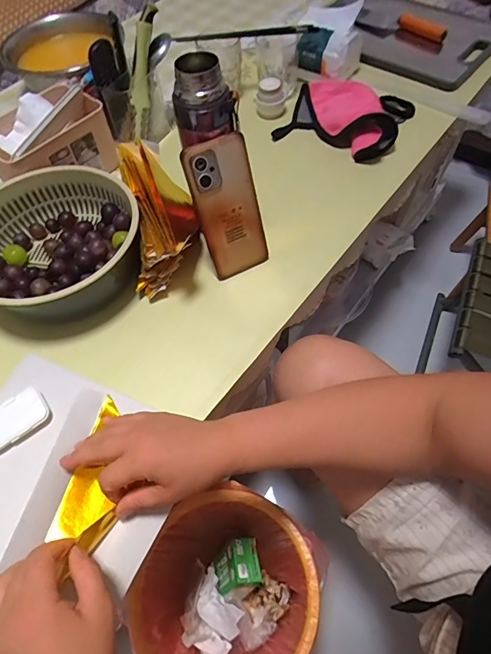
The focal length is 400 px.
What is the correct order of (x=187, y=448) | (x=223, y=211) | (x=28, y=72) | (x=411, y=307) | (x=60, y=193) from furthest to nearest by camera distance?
(x=411, y=307) → (x=28, y=72) → (x=60, y=193) → (x=223, y=211) → (x=187, y=448)

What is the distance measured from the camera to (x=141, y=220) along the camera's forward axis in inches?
19.88

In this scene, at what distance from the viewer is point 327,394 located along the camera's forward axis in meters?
0.41

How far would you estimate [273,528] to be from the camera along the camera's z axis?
0.60 meters

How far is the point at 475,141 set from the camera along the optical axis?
1.24 metres

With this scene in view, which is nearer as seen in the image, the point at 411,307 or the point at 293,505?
the point at 293,505

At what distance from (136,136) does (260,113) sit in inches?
8.76

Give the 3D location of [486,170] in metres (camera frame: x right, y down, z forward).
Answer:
(0.827, -0.535, 1.387)

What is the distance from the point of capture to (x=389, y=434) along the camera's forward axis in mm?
373

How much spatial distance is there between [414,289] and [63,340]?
101.5cm

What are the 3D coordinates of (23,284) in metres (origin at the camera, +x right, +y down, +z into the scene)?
(-0.281, -0.054, 0.511)

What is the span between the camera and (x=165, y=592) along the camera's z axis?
582 millimetres

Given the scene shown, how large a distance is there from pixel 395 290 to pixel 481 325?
478 mm

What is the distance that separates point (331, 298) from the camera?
0.87 meters

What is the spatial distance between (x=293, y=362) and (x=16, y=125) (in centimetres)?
54.3

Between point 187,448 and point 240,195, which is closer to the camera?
point 187,448

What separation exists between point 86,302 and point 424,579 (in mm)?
497

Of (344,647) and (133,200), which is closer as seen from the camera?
(133,200)

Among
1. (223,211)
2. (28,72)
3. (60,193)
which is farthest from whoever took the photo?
(28,72)

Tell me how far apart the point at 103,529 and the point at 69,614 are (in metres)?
0.09

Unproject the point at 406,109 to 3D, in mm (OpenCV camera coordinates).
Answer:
(281, -378, 704)

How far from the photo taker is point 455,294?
1022mm

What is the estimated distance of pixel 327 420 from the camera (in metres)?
0.39
